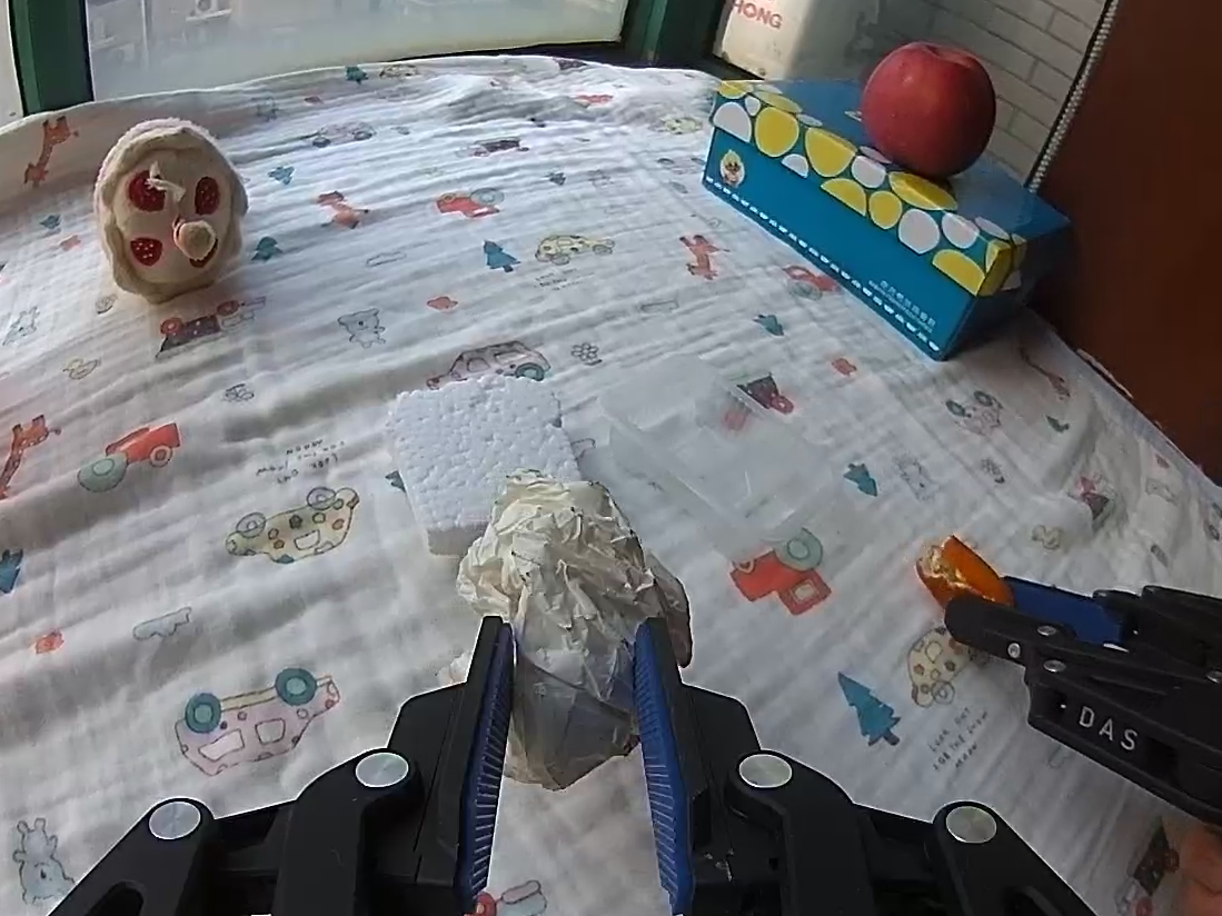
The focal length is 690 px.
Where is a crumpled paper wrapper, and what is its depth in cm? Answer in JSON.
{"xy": [560, 571], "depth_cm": 12.8}
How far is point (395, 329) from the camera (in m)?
0.30
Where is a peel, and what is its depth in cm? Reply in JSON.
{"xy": [961, 568], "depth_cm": 23.7}
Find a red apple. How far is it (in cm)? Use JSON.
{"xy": [927, 110], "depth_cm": 31.0}
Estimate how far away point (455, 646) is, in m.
0.21
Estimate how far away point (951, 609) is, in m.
0.22
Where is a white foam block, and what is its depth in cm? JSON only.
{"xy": [477, 449], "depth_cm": 23.1}
